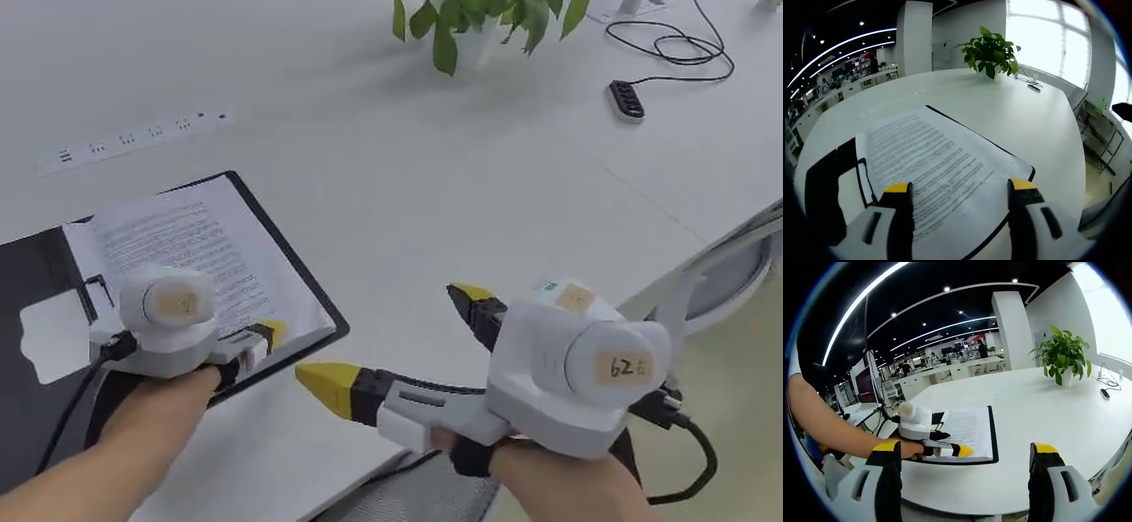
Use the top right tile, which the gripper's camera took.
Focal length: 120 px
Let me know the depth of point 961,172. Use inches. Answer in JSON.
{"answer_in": 5.5}
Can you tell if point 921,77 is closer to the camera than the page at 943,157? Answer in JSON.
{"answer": false}
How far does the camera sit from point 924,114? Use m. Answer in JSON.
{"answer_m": 0.260}
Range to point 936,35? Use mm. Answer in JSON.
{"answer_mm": 2654}
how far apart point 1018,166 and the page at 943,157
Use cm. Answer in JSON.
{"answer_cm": 11.1}
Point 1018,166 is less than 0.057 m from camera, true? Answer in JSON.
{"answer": false}
